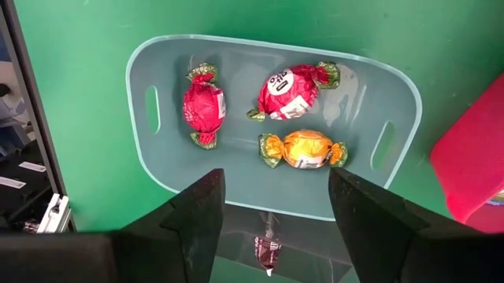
Can the hand, opened 0.06 m, get around the red-wrapped sweet @ (203,107)? True or false?

true

Estimate the true distance between the teal plastic bin @ (366,113) and the red-wrapped sweet @ (203,107). Answer in m. Roughly is fine.

0.11 m

